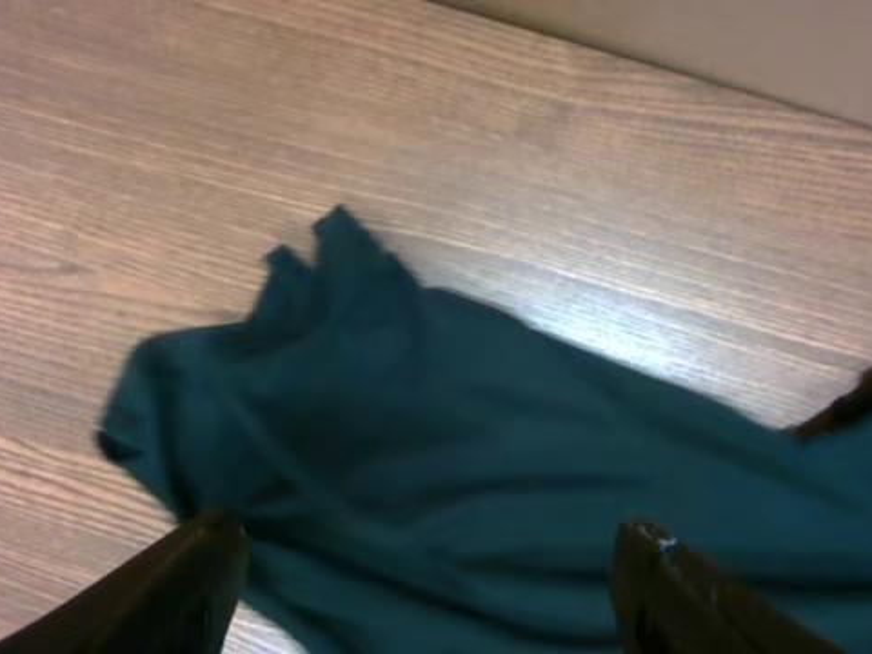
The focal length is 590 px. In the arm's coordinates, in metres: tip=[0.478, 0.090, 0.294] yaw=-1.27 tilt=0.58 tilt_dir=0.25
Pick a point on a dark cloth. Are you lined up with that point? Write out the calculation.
Dark cloth: pixel (429, 451)
Going straight down, the gripper lands at: (411, 433)
Error right in the picture ≈ 0.012 m
Error up in the picture ≈ -0.012 m
Picture right, in the arm's axes = (cos(yaw), sin(yaw)) = (cos(-1.27), sin(-1.27)) = (0.296, -0.955)
Picture up, in the arm's axes = (-sin(yaw), cos(yaw)) = (0.955, 0.296)
Move = error right × picture right + error up × picture up = 0.012 × (0.296, -0.955) + (-0.012) × (0.955, 0.296) = (-0.008, -0.015) m
Target = tip + move = (0.478, 0.090) + (-0.008, -0.015) = (0.470, 0.075) m
Length of the move = √((-0.008)² + (-0.015)²) = 0.017 m
Lined up (within 0.02 m)? 0.017 < 0.02, so yes
